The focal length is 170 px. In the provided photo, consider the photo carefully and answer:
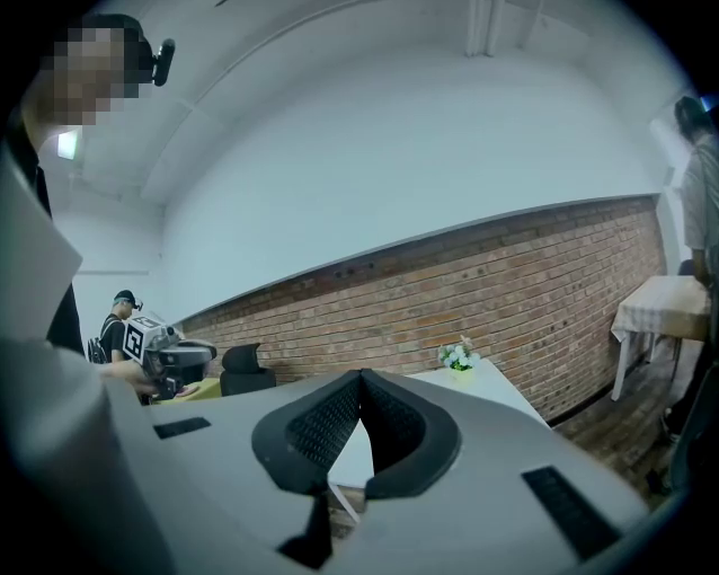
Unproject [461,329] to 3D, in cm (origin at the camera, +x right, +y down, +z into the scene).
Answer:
(51.9, 21.6, 78.0)

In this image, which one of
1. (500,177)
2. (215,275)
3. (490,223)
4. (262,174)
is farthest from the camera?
(215,275)

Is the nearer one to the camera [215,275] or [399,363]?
[399,363]

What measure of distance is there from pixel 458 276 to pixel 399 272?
0.298m

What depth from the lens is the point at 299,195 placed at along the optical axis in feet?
2.756

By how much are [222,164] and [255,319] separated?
1.390 m

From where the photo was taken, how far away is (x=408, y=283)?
0.852m

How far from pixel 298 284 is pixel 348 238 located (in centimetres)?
46.9

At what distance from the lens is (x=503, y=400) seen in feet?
1.416

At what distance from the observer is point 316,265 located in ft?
2.716

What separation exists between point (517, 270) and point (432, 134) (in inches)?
32.08

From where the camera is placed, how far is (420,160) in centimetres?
67.2

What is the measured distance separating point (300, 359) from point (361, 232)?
0.874m

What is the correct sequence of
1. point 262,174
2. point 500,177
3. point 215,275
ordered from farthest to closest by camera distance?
point 215,275, point 262,174, point 500,177

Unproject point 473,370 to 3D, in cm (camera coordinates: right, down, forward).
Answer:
(48.6, 35.3, 60.5)

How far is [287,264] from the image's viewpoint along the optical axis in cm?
87.3

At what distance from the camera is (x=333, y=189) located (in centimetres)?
78.9

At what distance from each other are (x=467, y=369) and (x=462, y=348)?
87 mm

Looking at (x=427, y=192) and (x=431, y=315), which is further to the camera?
(x=431, y=315)

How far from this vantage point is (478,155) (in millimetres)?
594

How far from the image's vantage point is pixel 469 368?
1.951ft

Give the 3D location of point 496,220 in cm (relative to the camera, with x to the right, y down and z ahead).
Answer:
(70.8, -34.7, 70.9)

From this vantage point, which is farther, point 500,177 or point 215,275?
point 215,275
